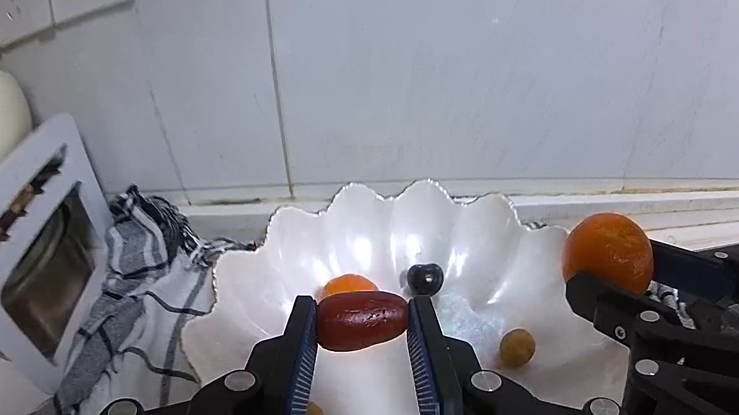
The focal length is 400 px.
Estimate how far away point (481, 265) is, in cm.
31.4
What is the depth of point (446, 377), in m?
0.080
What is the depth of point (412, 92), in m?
0.300
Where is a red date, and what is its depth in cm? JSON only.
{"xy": [360, 321], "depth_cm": 11.3}
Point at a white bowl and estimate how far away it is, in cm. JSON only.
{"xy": [263, 264], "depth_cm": 27.8}
